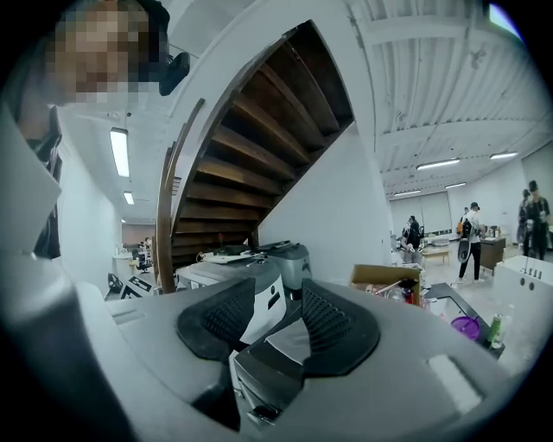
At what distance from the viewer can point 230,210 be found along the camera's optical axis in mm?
1559

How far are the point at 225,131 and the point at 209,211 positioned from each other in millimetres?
853

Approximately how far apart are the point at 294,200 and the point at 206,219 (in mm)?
1146

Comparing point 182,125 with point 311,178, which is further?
point 311,178

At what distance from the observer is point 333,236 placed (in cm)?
139.3

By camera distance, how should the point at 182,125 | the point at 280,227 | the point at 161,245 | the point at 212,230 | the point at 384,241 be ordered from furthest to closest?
the point at 280,227 → the point at 212,230 → the point at 384,241 → the point at 161,245 → the point at 182,125

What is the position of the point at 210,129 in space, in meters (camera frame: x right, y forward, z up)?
(-0.434, 0.689, 0.560)

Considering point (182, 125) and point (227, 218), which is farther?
point (227, 218)

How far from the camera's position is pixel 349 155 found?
1.314m

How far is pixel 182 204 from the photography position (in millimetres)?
1003

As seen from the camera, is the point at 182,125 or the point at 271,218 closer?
the point at 182,125

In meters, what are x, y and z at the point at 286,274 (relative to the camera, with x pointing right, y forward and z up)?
(0.079, 1.171, -0.556)

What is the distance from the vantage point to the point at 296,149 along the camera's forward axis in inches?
50.02

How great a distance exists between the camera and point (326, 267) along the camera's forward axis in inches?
55.43

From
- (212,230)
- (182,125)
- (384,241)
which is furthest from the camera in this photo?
(212,230)

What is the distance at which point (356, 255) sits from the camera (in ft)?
4.108

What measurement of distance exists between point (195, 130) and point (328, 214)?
1609mm

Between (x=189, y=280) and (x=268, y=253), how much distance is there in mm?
738

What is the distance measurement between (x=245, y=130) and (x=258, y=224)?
4.518 feet

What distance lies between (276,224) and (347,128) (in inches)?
62.32

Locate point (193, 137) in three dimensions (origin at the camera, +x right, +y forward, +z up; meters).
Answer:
(-0.803, 1.008, 0.753)

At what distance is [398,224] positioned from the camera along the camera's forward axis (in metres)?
3.732

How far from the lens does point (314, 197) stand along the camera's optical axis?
5.043 ft
